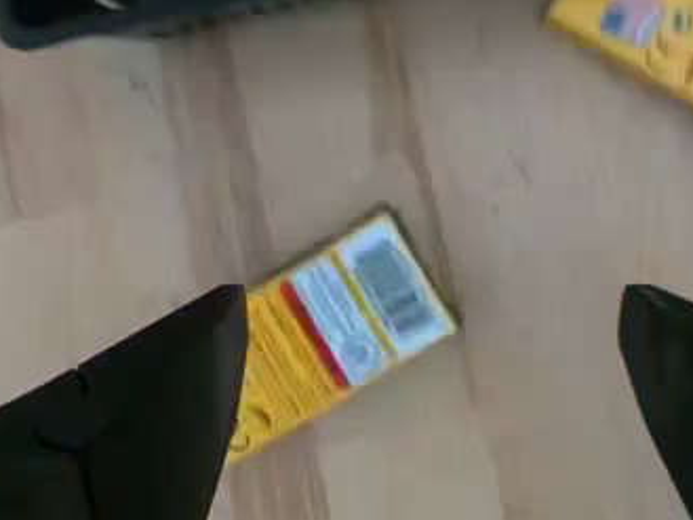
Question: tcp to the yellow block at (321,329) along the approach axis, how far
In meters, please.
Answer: About 0.063m along the axis.

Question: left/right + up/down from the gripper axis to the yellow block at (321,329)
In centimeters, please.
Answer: It's 2.4cm to the left and 4.2cm down.

